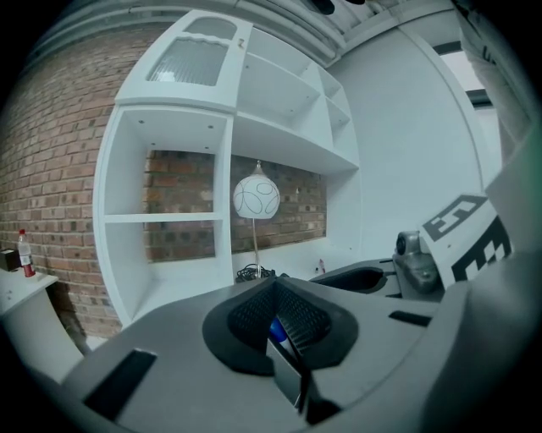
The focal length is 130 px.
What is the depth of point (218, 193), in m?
0.330
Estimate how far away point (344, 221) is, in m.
0.731
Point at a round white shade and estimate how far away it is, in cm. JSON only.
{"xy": [256, 198], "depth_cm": 30.7}
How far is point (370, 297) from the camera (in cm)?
5.5
